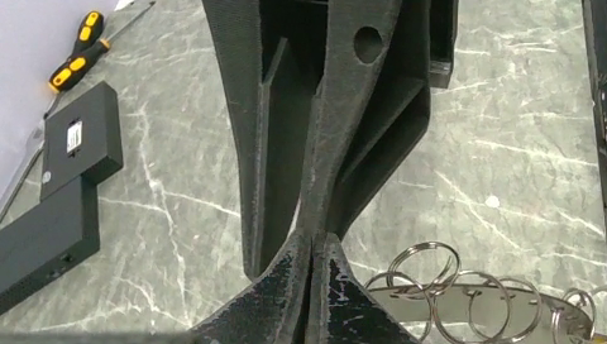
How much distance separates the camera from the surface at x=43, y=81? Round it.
~82 centimeters
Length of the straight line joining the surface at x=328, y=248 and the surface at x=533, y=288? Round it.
~26 centimeters
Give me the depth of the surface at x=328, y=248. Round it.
~13 centimeters
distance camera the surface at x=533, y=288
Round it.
~34 centimeters
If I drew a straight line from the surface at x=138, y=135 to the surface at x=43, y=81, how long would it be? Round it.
~25 centimeters
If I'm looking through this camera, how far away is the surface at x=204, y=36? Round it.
~73 centimeters
